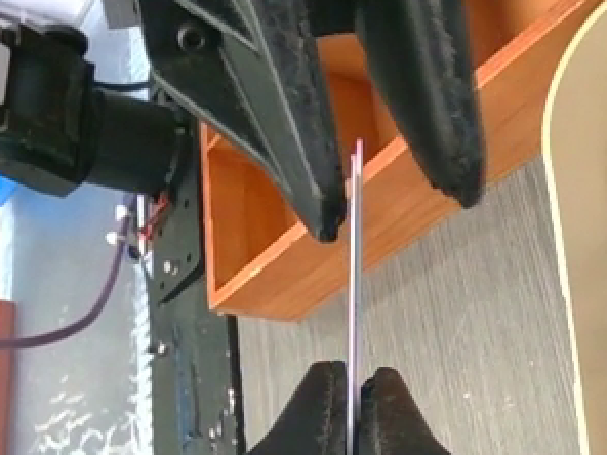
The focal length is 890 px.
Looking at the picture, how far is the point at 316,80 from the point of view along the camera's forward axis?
150mm

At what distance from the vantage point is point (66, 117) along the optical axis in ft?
1.811

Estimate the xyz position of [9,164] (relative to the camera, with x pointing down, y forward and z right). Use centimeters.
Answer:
(-3.6, 53.8, -17.2)

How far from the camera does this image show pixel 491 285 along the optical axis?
0.335 meters

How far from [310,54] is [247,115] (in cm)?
3.3

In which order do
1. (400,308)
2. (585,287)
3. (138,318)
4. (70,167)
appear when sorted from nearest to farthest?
(585,287) < (400,308) < (70,167) < (138,318)

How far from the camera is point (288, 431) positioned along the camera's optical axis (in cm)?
11.0

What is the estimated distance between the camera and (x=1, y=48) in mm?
517

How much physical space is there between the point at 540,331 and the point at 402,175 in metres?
0.077

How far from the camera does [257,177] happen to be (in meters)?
0.478

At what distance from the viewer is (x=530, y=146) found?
32.3 centimetres

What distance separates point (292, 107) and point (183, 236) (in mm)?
439

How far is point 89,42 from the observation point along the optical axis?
1.971 feet

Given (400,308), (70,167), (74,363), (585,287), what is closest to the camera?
(585,287)

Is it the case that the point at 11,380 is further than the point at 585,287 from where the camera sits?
Yes

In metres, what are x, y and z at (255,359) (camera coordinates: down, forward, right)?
(0.073, 0.485, -0.025)

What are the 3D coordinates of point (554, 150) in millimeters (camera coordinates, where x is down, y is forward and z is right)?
(-23, 261, 75)

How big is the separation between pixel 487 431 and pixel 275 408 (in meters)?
0.161

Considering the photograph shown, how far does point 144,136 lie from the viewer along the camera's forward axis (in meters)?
0.585

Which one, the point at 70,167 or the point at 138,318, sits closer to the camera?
the point at 70,167

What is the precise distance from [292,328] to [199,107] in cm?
27.9

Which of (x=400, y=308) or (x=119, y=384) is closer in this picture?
(x=400, y=308)

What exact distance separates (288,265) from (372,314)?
4.4 cm
